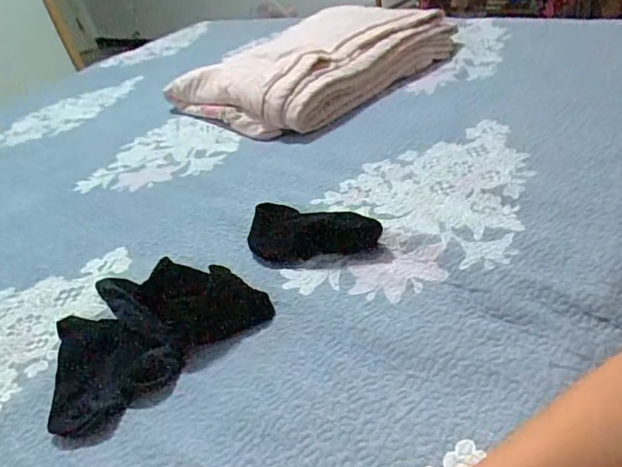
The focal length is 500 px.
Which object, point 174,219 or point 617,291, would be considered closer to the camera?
point 617,291

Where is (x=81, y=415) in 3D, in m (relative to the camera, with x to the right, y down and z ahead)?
(-0.210, 0.166, 0.459)

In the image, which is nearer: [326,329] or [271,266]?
[326,329]

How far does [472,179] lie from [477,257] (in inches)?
6.23

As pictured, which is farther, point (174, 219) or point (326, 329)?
point (174, 219)

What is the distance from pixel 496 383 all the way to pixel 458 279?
0.120 m

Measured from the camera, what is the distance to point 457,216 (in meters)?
0.593

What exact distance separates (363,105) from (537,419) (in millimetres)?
611

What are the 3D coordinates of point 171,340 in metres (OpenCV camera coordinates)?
(-0.141, 0.108, 0.505)

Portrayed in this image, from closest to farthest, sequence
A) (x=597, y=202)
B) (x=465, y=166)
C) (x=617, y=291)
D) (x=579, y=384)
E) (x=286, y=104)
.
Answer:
1. (x=579, y=384)
2. (x=617, y=291)
3. (x=597, y=202)
4. (x=465, y=166)
5. (x=286, y=104)

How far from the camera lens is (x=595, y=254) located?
497mm

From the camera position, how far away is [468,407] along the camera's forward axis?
409mm

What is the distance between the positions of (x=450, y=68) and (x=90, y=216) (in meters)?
0.661

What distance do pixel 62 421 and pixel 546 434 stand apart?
40.1 cm

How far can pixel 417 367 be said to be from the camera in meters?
0.448

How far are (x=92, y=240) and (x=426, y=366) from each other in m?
0.476

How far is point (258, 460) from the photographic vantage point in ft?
1.330

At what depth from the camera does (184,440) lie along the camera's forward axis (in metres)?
0.431

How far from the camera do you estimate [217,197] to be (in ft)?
2.409

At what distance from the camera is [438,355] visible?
45.1 centimetres

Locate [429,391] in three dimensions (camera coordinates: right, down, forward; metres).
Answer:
(0.101, 0.134, 0.428)

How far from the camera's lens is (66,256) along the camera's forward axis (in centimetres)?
65.5

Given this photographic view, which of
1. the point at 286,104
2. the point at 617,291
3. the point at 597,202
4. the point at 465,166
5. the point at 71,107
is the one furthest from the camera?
the point at 71,107
